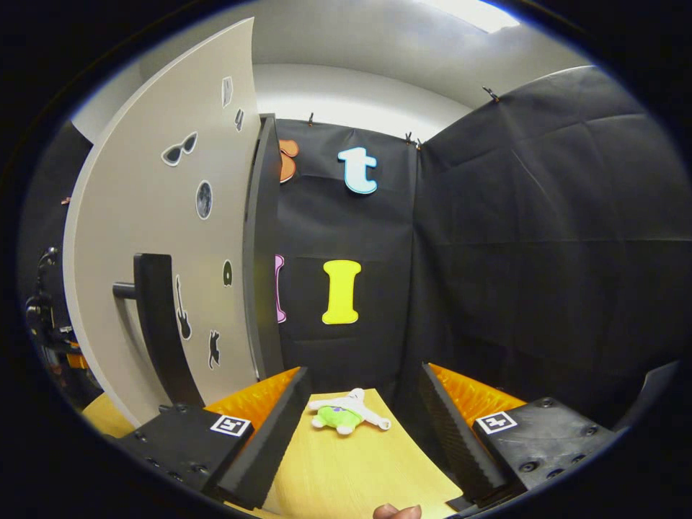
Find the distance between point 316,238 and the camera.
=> Estimated at 95 cm.
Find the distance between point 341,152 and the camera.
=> Estimated at 98 cm.
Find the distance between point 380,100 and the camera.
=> Estimated at 110 cm.
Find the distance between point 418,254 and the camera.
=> Estimated at 103 cm.
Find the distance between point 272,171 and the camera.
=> Estimated at 53 cm.
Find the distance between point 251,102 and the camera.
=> Estimated at 30 cm.
